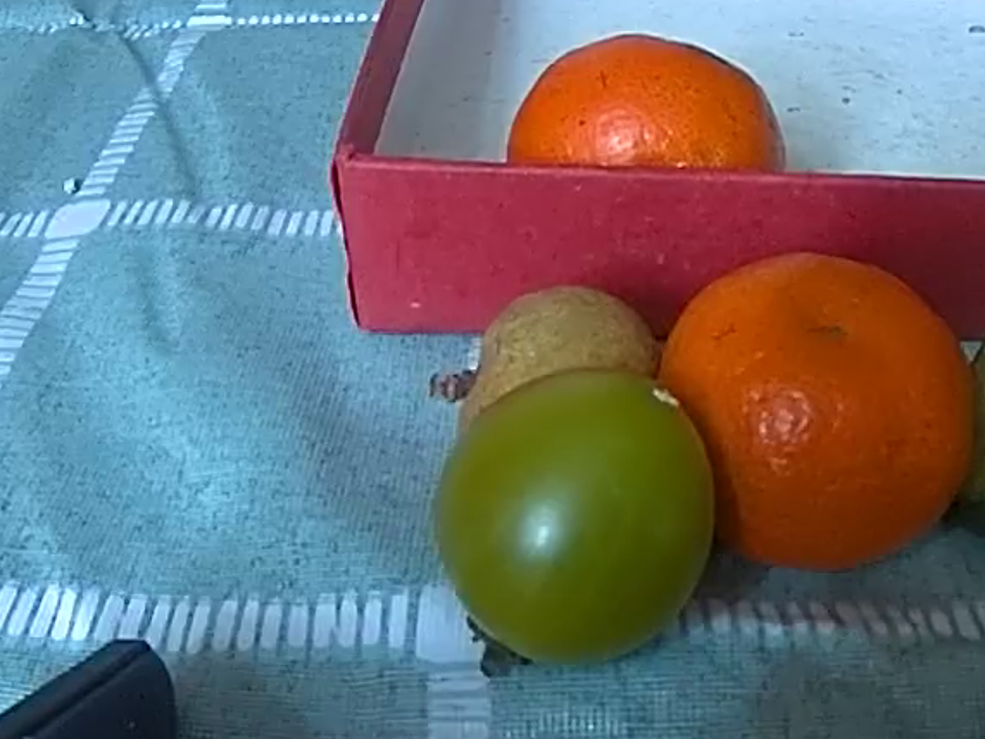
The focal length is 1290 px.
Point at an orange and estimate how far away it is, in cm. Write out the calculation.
Pixel: (821, 389)
Endpoints: (769, 257), (881, 555)
Span in the image = √((881 - 769)² + (555 - 257)²) = 318 px
Actual span ≈ 4.2 cm
Distance = focal length · actual span / span in the image = 1290 · 4.2 / 318 = 17.0 cm
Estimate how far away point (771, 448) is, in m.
0.158
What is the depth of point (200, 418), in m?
0.200
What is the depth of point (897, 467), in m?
0.160
